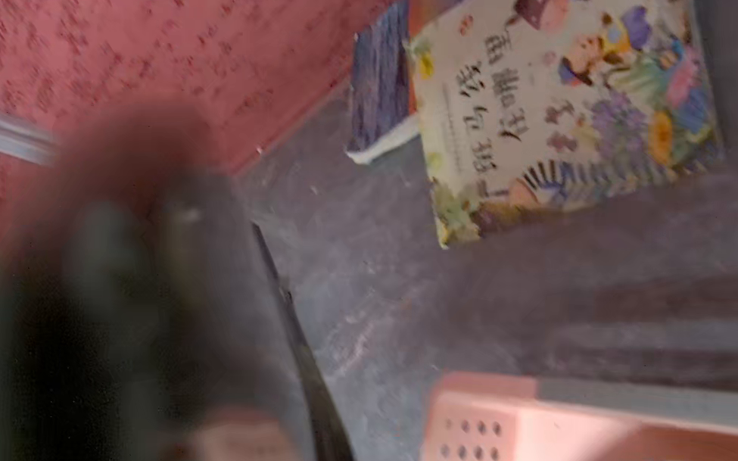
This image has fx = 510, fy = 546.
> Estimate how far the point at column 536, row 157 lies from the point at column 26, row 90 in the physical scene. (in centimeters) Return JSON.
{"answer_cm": 58.6}
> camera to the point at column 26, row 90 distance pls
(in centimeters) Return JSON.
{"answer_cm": 59.7}
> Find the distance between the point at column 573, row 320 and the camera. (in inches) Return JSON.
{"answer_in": 13.6}
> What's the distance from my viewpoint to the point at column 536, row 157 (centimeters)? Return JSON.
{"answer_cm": 38.6}
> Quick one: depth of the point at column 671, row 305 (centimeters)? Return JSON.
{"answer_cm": 30.9}
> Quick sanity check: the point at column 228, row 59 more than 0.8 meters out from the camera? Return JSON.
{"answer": false}
